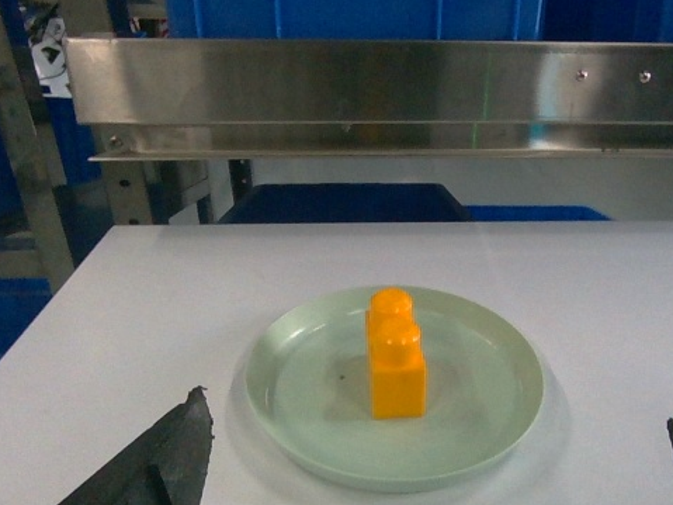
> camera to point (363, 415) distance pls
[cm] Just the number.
31.9
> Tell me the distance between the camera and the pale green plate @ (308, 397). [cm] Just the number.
33.2
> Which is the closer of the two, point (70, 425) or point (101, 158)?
point (70, 425)
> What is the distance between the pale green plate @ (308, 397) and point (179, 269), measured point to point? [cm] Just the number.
22.5
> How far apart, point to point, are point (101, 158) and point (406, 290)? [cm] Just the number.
32.7
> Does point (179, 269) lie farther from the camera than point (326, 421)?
Yes
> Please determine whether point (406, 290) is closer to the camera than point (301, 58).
Yes
